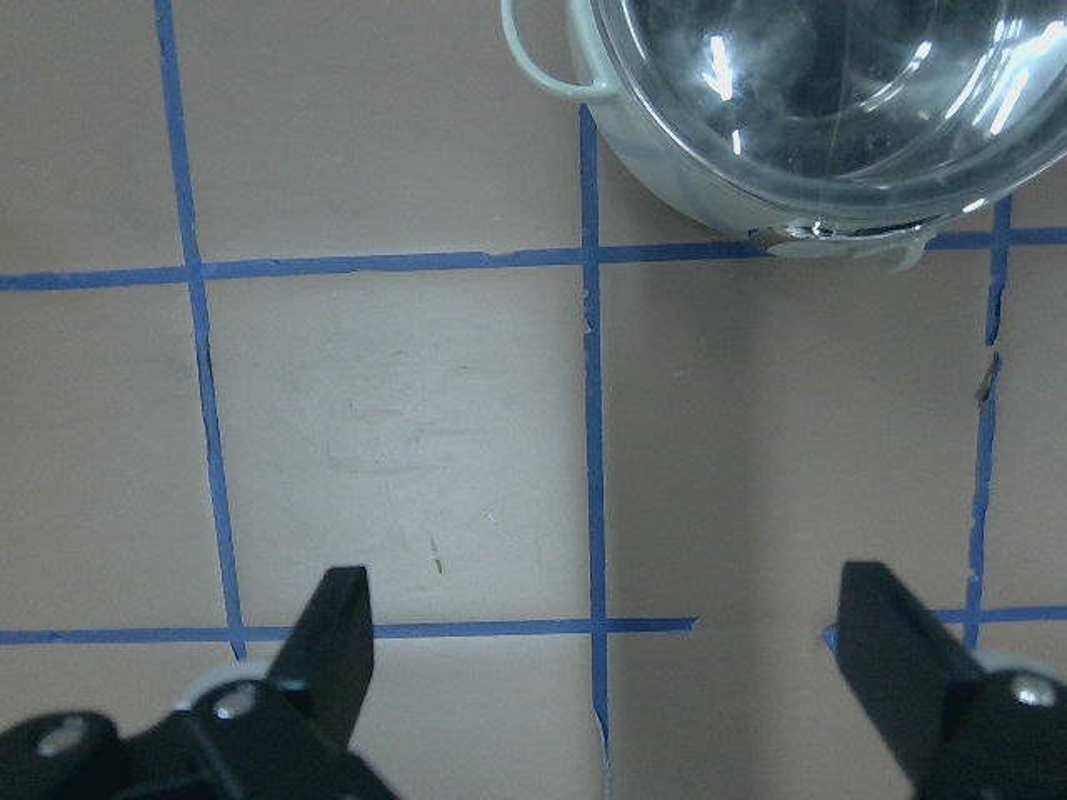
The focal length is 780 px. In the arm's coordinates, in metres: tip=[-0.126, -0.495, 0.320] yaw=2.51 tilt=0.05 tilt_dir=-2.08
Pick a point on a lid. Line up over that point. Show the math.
Lid: at (846, 109)
Where the gripper would land: (581, 378)
Offset right in the picture ≈ 0.134 m
Offset up in the picture ≈ 0.142 m
Picture right, in the arm's axes = (cos(yaw), sin(yaw)) = (cos(2.51), sin(2.51)) = (-0.807, 0.590)
Picture up, in the arm's axes = (-sin(yaw), cos(yaw)) = (-0.590, -0.807)
Move = offset right × picture right + offset up × picture up = 0.134 × (-0.807, 0.590) + 0.142 × (-0.590, -0.807) = (-0.192, -0.036) m
New position = tip + move = (-0.126, -0.495) + (-0.192, -0.036) = (-0.318, -0.531) m
Distance to move = √((-0.192)² + (-0.036)²) = 0.195 m
Lined up before moving (within 0.02 m)? 0.195 ≥ 0.02, so no
